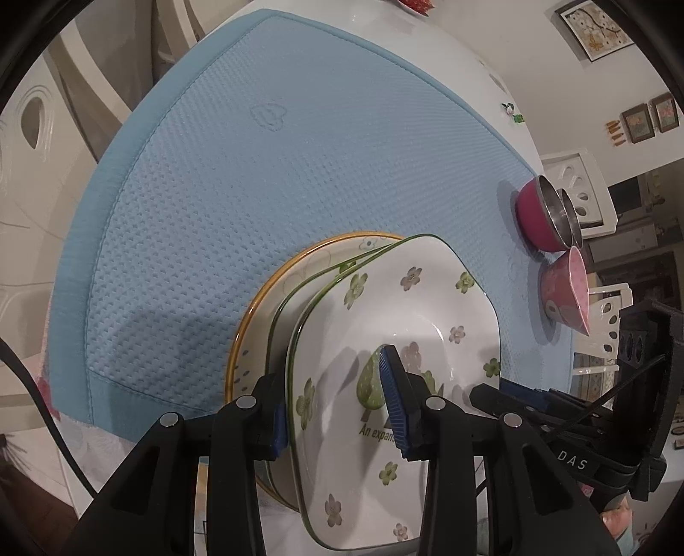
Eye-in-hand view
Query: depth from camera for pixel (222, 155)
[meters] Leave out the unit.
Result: 0.16
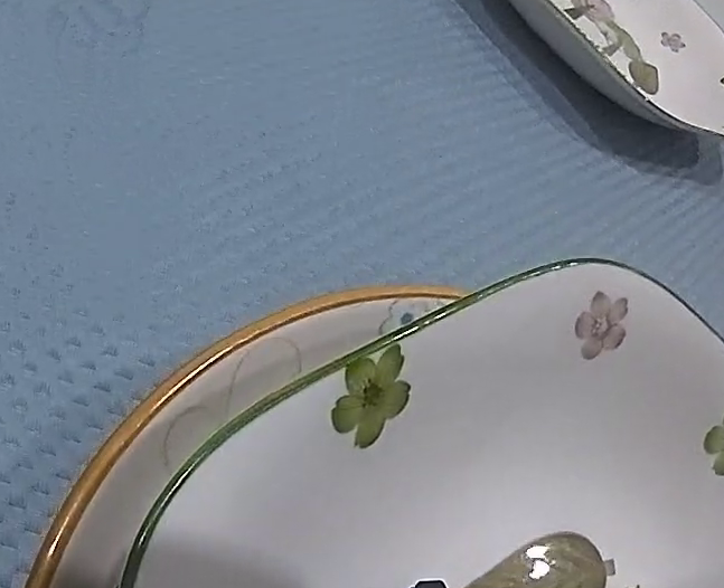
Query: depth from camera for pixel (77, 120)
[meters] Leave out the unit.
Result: 0.17
